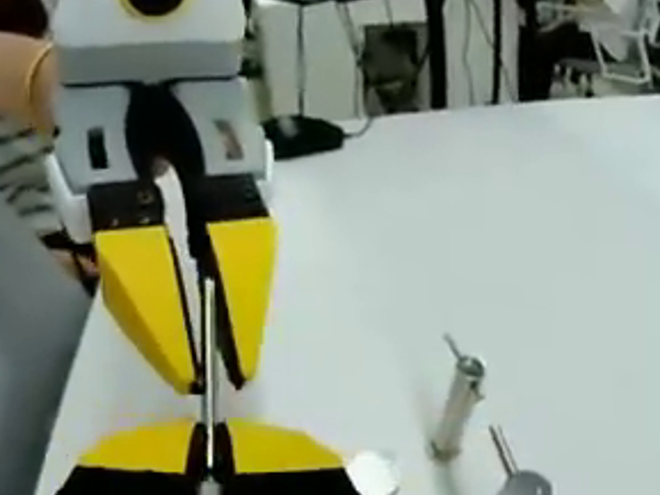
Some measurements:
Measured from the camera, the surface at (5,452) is 0.223 m away.
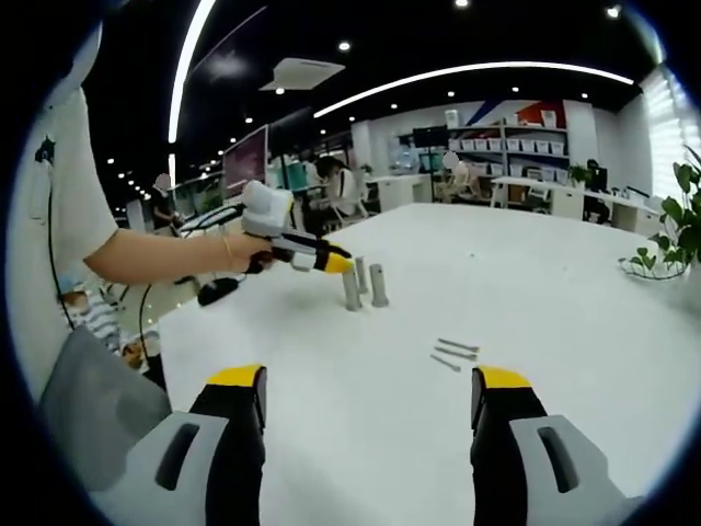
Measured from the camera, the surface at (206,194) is 4.208 m away.
